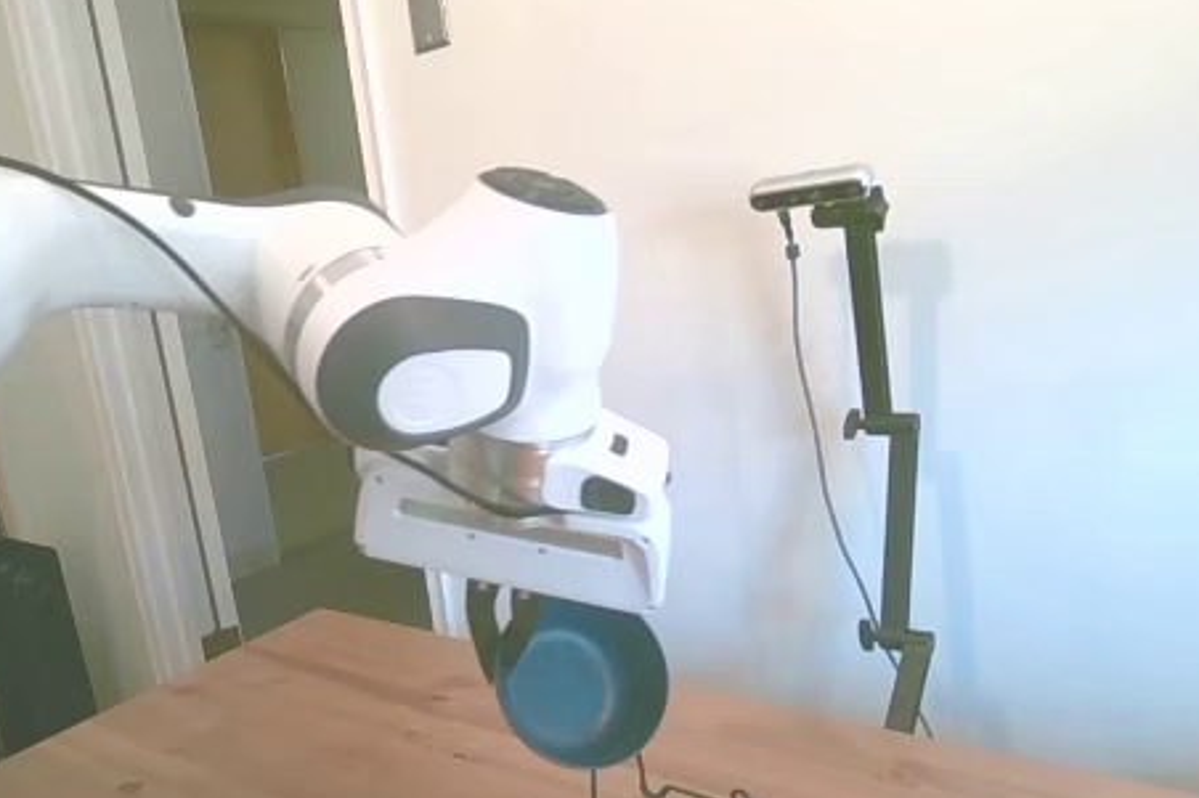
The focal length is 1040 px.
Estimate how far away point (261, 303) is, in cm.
57.1
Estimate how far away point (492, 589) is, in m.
0.675
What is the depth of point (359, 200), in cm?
59.2
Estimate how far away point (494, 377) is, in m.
0.518
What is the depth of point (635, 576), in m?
0.629
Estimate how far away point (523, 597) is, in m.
0.671
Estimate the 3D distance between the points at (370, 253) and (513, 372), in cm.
9.3
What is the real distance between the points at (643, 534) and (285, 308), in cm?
23.7
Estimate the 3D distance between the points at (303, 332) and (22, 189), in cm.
13.7
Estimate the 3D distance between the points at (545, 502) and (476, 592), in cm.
11.3
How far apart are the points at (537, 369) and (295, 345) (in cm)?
12.4
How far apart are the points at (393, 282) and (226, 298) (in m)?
0.126
